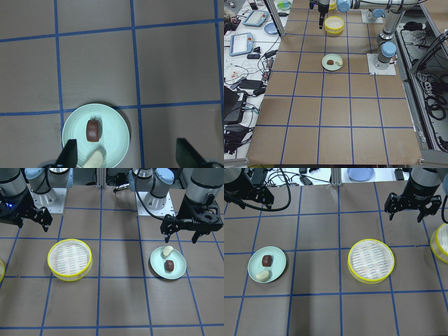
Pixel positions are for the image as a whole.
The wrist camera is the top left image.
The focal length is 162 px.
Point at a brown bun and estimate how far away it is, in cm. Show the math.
Position in the image: (93, 130)
Edges: (92, 119), (92, 141)
Apparent size = 141 − 119 = 22 px
Real size ≈ 6.3 cm
Distance = focal length × real size ÷ apparent size = 162 × 6.3 ÷ 22 = 46.4 cm
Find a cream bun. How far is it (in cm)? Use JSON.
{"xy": [93, 160], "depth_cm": 46.0}
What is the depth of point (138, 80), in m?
0.497
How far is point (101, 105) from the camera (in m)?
0.478
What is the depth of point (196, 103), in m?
0.482
